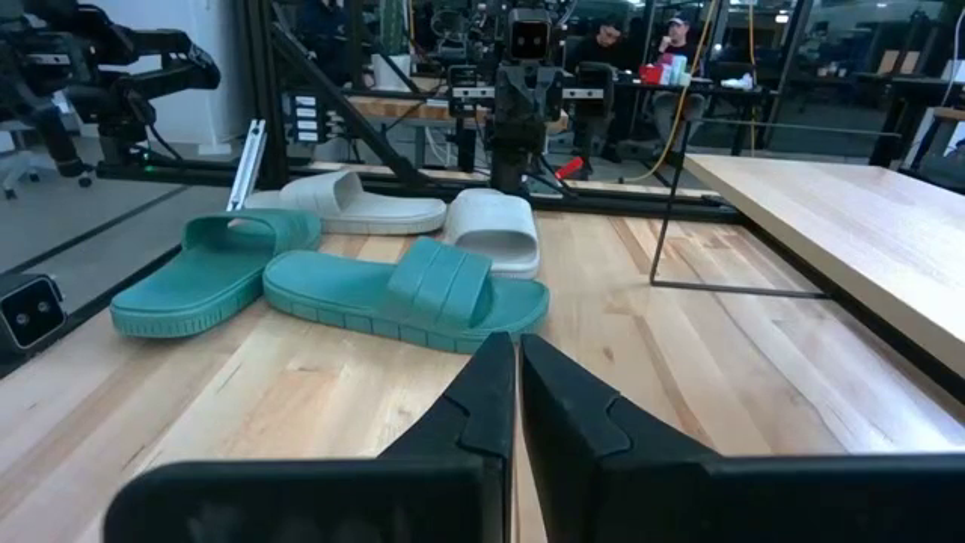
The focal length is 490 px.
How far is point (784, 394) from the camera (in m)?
0.39
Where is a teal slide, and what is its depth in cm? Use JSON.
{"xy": [427, 300], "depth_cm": 39.6}
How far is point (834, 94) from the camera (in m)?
4.23
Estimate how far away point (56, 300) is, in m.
0.40
